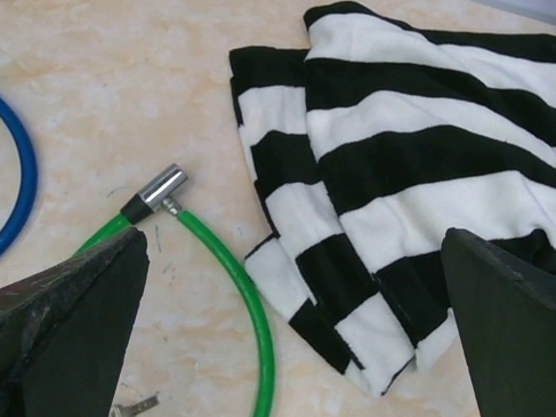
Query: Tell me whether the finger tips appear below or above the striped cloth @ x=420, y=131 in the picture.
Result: below
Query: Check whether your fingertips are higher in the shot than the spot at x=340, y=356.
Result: yes
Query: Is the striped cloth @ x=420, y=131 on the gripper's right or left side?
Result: right
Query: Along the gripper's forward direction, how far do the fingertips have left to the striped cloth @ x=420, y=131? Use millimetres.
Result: 209 millimetres
